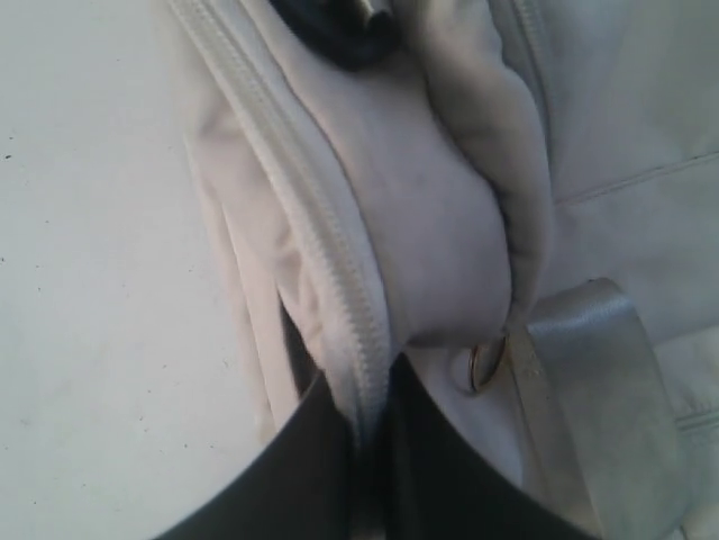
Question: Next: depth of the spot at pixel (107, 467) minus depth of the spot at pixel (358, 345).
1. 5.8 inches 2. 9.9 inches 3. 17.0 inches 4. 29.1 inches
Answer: 1. 5.8 inches

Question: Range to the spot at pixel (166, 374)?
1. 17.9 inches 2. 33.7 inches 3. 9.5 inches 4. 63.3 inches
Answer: 3. 9.5 inches

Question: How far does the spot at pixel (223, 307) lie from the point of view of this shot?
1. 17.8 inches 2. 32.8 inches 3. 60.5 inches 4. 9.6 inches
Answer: 4. 9.6 inches

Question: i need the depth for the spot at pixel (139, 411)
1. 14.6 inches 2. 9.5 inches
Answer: 2. 9.5 inches

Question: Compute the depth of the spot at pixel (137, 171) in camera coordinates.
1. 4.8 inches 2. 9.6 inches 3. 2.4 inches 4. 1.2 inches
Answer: 2. 9.6 inches

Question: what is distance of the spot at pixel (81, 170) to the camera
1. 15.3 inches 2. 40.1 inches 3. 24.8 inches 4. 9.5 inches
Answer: 4. 9.5 inches

